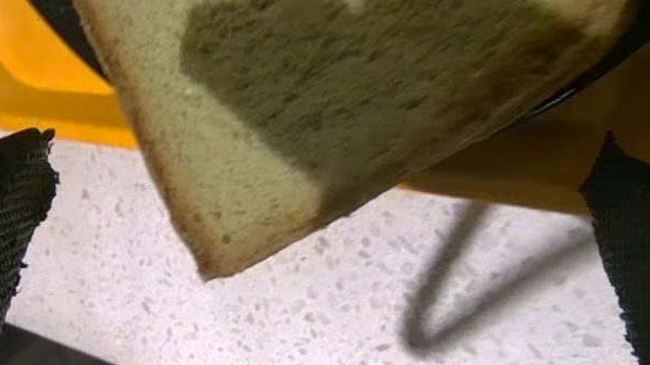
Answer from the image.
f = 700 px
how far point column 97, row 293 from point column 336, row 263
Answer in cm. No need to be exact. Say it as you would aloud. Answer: twelve centimetres
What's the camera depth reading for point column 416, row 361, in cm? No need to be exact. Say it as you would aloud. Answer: nineteen centimetres
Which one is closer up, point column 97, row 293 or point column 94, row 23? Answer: point column 94, row 23
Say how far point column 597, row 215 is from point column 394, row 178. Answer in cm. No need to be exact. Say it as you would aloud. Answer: four centimetres
